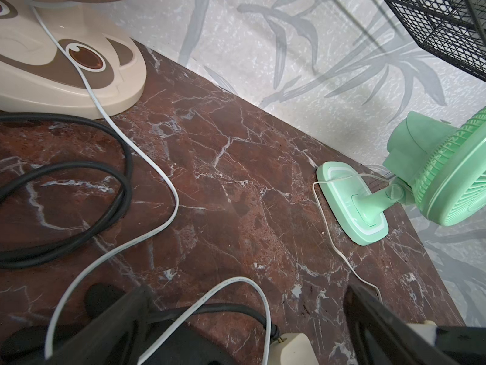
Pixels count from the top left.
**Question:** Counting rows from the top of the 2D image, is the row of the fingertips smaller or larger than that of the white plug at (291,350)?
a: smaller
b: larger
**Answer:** a

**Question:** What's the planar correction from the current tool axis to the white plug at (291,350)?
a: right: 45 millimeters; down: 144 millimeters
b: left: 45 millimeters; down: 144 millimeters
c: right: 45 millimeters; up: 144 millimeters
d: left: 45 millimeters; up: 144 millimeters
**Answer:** a

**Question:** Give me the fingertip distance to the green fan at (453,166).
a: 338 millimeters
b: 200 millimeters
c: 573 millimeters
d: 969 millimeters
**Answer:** a

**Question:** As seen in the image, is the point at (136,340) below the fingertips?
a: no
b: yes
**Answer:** b

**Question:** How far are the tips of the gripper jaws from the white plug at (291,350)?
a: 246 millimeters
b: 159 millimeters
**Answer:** b

